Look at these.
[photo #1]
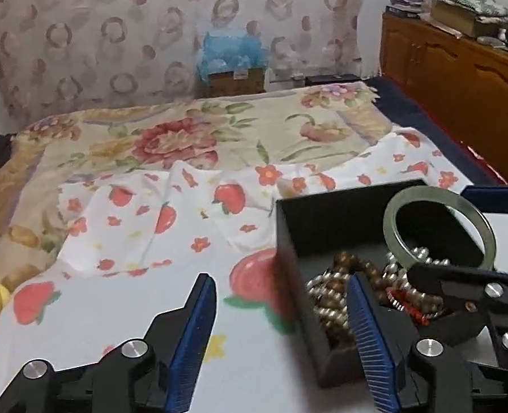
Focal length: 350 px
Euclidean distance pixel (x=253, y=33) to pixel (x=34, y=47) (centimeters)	128.4
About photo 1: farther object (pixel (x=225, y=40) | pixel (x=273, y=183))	pixel (x=225, y=40)
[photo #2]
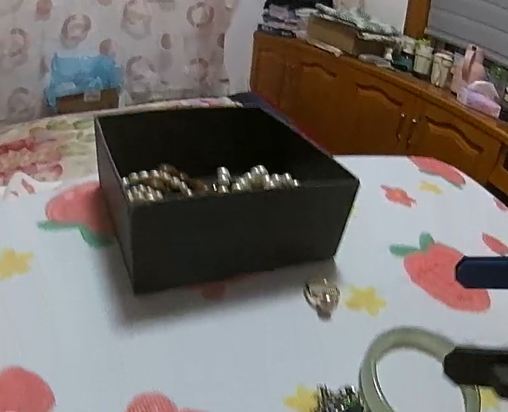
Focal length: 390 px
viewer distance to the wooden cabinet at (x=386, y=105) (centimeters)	153.2
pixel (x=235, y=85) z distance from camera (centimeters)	229.9
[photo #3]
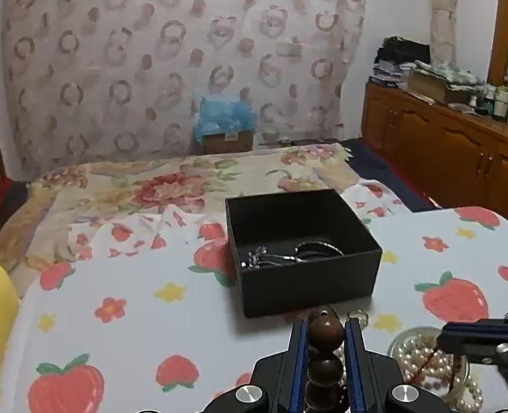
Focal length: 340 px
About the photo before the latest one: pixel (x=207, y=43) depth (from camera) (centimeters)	203.5
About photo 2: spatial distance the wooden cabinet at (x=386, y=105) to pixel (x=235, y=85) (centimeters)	104.5
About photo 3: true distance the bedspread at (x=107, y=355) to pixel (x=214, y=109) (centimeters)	194.9
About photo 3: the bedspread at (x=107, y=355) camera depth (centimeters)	25.9
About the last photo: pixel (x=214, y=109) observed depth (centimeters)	206.1
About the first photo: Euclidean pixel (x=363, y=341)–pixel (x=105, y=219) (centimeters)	71.6
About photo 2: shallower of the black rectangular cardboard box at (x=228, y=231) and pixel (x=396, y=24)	black rectangular cardboard box at (x=228, y=231)
